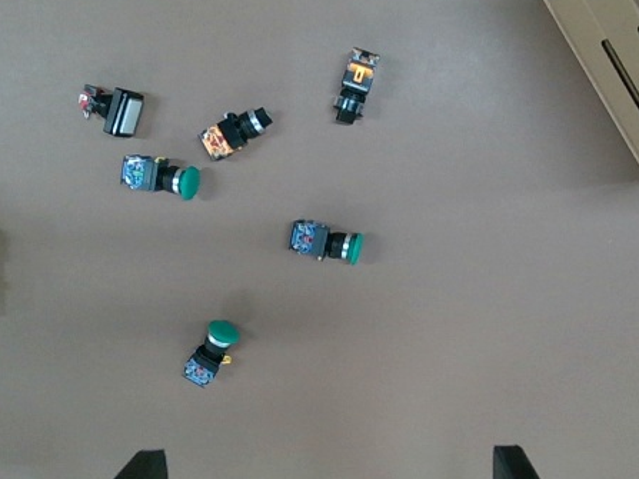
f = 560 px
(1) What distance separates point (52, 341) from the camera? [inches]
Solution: 28.1 inches
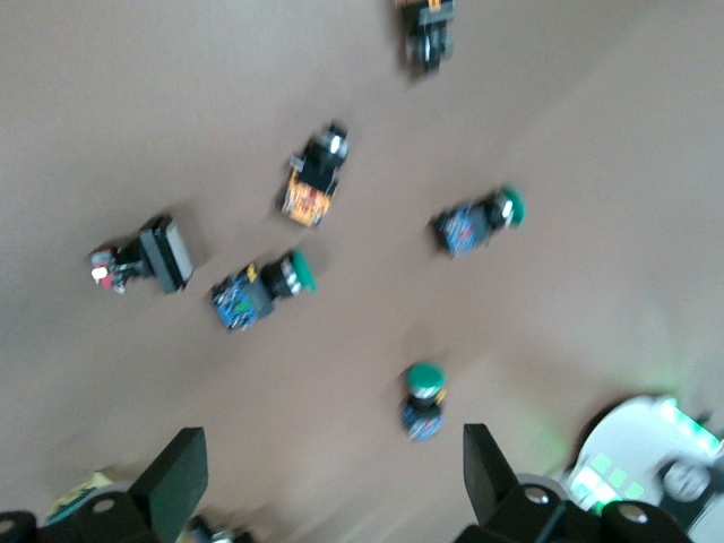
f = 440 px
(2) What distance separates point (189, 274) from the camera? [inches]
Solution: 12.8 inches
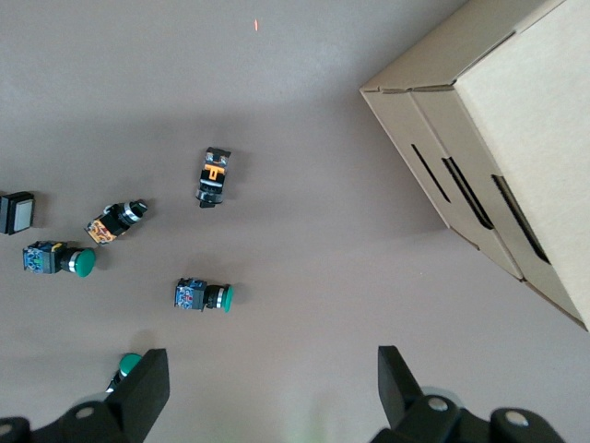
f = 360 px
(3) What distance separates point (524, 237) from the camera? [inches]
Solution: 11.2 inches
